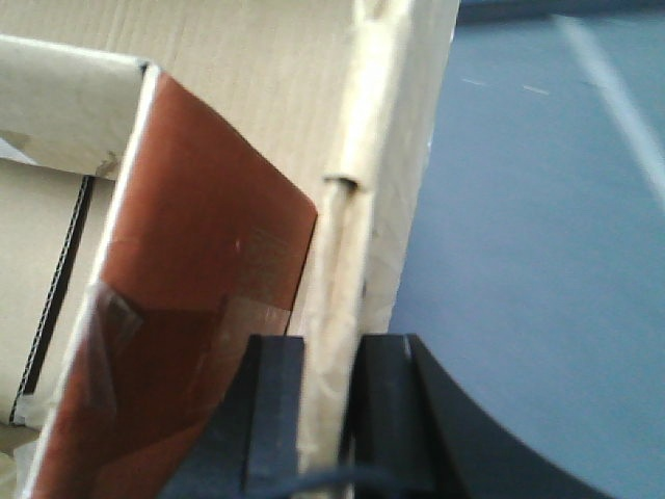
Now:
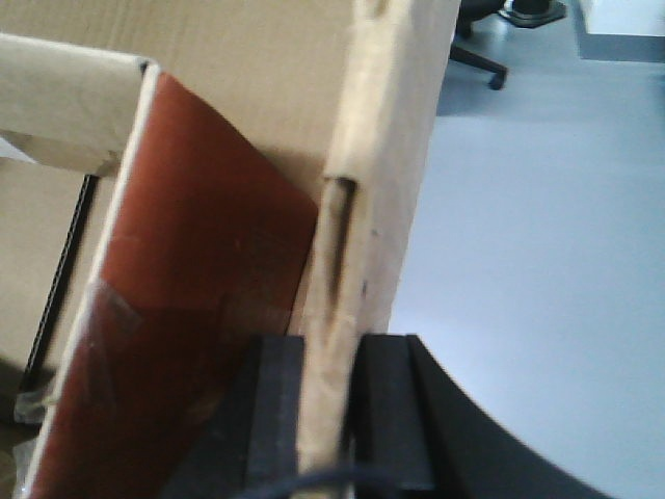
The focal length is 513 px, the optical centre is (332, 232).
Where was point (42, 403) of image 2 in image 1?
[42, 405]
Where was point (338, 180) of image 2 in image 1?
moved
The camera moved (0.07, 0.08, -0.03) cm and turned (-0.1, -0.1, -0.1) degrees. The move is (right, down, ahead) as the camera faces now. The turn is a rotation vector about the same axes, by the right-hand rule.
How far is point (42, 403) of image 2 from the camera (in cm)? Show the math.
In image 1: (42, 405)
Lens distortion: small
Corrected for the turn = (42, 405) rotated by (0.1, 0.1, 0.1) degrees = (43, 403)
Disparity in x = 43 - 42 = 1 px, too small to triangulate
Estimated depth ≈ 26.4 cm
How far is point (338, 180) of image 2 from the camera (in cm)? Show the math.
In image 1: it moved, so can't triangulate
Estimated depth ≈ 9.2 cm
